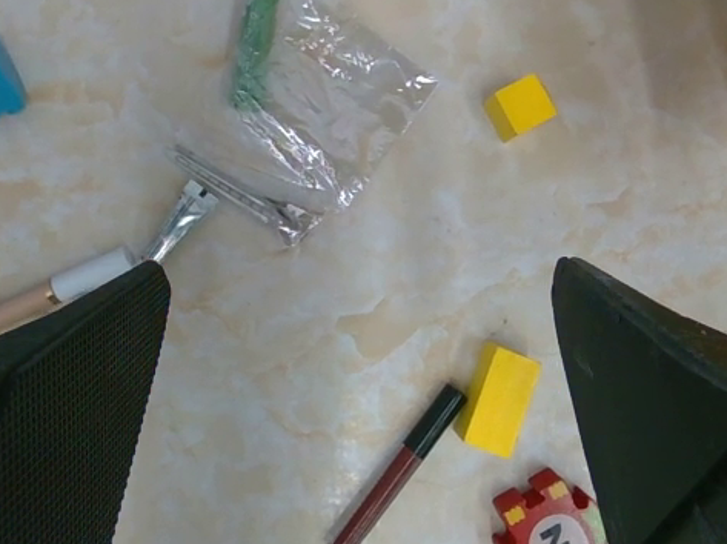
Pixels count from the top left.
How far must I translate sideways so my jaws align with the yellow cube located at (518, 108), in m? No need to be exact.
right: 0.08

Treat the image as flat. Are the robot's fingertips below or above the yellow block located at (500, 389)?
above

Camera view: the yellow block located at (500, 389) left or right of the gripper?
right

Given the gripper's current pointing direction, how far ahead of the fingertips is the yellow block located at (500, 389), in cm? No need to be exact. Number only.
5

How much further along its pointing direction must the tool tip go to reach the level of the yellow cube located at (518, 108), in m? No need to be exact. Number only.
0.17

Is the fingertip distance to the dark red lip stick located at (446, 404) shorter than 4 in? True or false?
false

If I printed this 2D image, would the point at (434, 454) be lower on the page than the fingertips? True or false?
true

